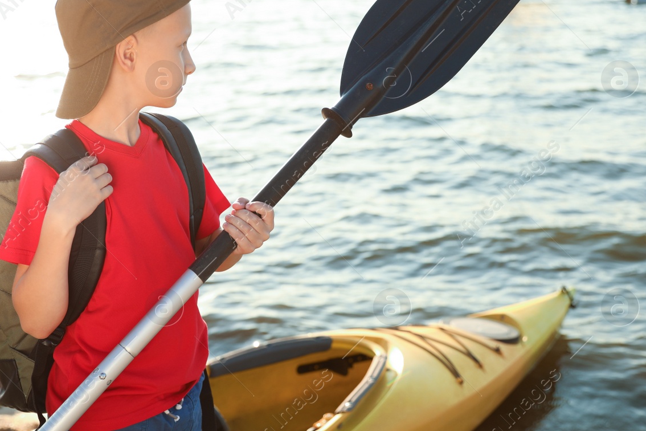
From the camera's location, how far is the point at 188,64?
1448mm

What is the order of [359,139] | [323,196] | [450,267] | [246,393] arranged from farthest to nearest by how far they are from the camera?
[359,139], [323,196], [450,267], [246,393]

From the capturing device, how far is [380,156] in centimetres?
1017

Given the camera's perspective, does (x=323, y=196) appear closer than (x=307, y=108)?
Yes

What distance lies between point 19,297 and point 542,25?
26.0 m

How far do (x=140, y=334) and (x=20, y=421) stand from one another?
307 cm

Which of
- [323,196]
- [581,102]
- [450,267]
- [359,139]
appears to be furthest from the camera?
[581,102]

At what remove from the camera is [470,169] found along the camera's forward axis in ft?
32.0

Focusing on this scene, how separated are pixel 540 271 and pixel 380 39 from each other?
5158mm

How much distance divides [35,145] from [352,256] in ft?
17.9

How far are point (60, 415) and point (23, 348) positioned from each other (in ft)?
0.62

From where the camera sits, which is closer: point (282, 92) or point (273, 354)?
point (273, 354)

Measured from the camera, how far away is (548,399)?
471cm

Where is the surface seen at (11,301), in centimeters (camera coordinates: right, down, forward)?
(-64, 18, 141)

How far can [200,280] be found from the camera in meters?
1.42

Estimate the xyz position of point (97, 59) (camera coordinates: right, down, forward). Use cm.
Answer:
(-46, -32, 139)

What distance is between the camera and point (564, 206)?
8144 mm

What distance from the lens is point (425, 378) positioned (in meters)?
3.66

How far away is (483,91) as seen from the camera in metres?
14.4

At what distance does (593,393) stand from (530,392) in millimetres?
516

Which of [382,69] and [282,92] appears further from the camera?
[282,92]

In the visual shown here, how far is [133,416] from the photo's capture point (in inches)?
57.3

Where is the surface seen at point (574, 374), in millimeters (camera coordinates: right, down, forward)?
(1741, 1099, 5029)
